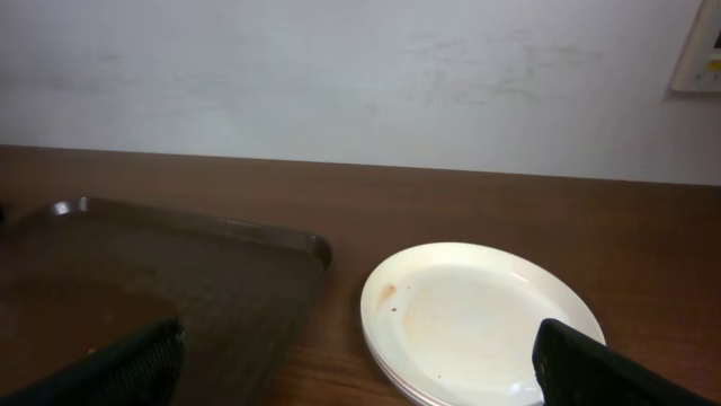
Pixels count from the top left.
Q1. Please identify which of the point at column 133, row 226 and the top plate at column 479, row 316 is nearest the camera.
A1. the top plate at column 479, row 316

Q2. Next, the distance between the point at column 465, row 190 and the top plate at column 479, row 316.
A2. 27 centimetres

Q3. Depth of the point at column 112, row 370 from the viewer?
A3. 7 centimetres

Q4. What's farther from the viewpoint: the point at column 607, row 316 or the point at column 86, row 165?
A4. the point at column 86, row 165

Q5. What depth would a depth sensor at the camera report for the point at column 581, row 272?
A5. 38 centimetres

